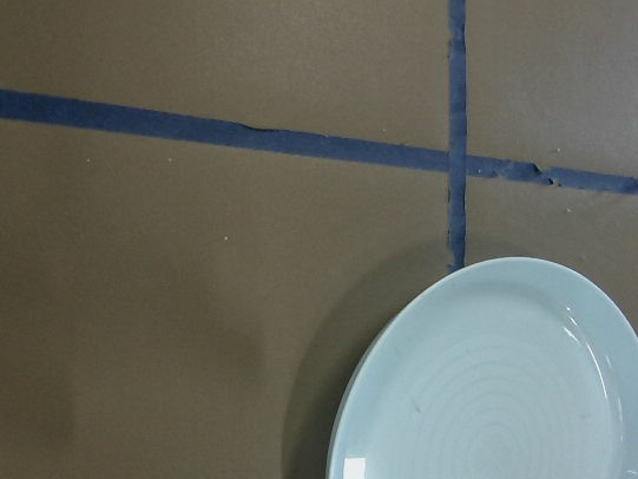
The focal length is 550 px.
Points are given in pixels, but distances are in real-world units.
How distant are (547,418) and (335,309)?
0.414 feet

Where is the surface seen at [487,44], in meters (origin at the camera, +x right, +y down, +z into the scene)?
(0.081, -0.094, 0.267)

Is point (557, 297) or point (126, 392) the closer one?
point (126, 392)

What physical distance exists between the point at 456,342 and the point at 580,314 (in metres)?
0.07

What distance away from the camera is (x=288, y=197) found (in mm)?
223

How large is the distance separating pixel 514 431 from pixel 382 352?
88mm

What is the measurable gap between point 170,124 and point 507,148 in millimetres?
160

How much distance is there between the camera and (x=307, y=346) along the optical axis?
0.22 metres

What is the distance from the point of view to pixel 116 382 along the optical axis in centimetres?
19.3

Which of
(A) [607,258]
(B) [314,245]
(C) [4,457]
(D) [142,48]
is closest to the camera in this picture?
(C) [4,457]

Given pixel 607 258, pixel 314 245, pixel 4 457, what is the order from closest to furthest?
pixel 4 457 < pixel 314 245 < pixel 607 258

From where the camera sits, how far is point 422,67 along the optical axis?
252 mm

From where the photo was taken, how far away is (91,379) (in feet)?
0.62

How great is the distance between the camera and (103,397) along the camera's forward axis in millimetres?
191

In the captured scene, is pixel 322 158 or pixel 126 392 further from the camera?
pixel 322 158

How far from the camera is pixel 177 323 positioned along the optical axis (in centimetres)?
20.3

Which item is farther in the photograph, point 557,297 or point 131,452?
point 557,297

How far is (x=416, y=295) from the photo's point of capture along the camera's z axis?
0.24 m

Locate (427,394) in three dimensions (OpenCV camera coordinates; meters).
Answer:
(0.048, 0.068, 0.238)

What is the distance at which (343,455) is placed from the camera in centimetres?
21.6

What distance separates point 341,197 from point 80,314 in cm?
11.0

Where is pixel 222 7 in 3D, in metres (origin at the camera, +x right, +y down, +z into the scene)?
(-0.038, -0.090, 0.217)

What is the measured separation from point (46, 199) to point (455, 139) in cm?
17.4
